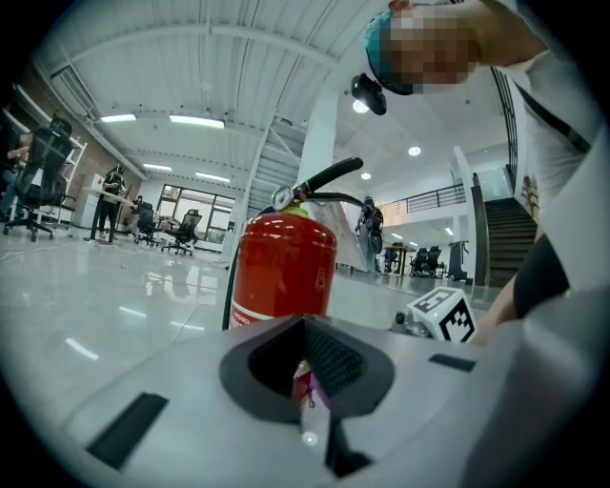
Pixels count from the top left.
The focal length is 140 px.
Operator: How far from the camera would you say pixel (419, 275) is?
Robot: Around 3.42 m.
Operator: is pixel (171, 256) nearer to camera compared to pixel (407, 207)
Robot: yep
Operator: Camera-to-pixel (338, 284) range?
Robot: 0.77 m or so.
Operator: what depth is pixel (374, 177) at
Robot: I'd say 6.79 m.
Operator: Quick one: depth of pixel (417, 200)?
Robot: Close to 5.15 m.
Operator: Report the depth value at pixel (230, 156).
Robot: Maybe 3.59 m.
Operator: Determine the distance from pixel (230, 156) to pixel (171, 256).
Robot: I'd say 3.23 m.
